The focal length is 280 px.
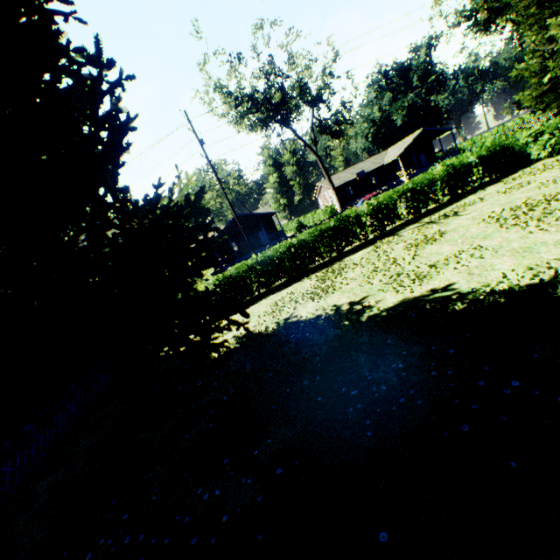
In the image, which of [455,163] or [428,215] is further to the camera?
[455,163]

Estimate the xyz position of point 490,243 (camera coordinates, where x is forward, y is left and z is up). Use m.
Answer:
(8.19, -6.15, 1.06)

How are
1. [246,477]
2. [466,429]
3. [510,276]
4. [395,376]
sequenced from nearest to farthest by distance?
[466,429] → [246,477] → [395,376] → [510,276]

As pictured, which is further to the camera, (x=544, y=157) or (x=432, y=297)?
(x=544, y=157)

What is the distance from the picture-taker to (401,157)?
50.1m

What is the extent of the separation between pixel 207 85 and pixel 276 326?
101ft

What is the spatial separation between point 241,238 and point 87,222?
39671 mm

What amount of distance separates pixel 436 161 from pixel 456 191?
3945 cm

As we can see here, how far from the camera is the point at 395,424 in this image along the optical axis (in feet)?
12.7

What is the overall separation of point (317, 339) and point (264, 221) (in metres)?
39.0

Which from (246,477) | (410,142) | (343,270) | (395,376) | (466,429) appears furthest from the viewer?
(410,142)

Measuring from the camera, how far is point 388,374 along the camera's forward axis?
193 inches

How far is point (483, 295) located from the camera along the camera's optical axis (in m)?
5.78

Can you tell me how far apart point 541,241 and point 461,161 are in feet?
38.7

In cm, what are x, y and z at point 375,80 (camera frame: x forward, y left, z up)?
(6144, -2102, 4387)

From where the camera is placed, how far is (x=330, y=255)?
51.9ft

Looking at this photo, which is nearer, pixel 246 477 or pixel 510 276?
pixel 246 477

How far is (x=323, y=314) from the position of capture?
8.87 m

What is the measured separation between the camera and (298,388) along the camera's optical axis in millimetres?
5738

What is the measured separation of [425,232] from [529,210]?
3.75 metres

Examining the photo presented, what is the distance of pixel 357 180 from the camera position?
49.5 metres

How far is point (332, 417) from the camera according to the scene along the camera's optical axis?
4.46 m

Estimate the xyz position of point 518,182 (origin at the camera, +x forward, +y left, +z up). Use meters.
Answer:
(13.43, -11.44, 4.68)
